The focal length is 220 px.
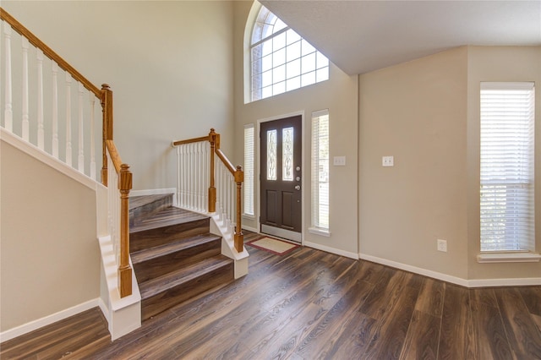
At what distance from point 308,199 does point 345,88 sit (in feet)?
5.39

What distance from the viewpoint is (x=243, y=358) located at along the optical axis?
1.42m

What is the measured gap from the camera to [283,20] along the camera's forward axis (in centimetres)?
183

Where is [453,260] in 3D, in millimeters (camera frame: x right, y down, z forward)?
(1925, 849, 2334)

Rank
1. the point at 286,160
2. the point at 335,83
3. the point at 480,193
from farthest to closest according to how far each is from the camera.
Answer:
1. the point at 286,160
2. the point at 335,83
3. the point at 480,193

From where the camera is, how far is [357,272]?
2.58 meters

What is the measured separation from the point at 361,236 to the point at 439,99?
1.82 metres

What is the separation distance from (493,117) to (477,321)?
197 centimetres

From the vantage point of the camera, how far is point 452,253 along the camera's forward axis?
7.67 feet

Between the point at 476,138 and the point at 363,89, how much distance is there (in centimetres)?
133

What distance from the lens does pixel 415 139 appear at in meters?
2.53

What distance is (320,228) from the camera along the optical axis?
330 cm

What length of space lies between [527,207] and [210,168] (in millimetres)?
3450

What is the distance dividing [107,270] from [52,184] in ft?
2.60

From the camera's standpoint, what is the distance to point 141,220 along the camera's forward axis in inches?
99.8

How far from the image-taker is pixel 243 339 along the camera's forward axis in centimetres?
158

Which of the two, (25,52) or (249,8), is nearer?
(25,52)

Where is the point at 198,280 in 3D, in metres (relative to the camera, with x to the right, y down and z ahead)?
(-0.68, 0.94, 2.08)

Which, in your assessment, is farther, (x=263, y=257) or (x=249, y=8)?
(x=249, y=8)

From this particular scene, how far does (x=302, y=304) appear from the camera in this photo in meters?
1.97

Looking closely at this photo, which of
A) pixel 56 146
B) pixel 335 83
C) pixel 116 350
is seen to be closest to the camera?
pixel 116 350

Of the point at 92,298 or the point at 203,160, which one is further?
the point at 203,160

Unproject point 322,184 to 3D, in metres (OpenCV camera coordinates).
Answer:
(0.77, 0.07, 3.28)
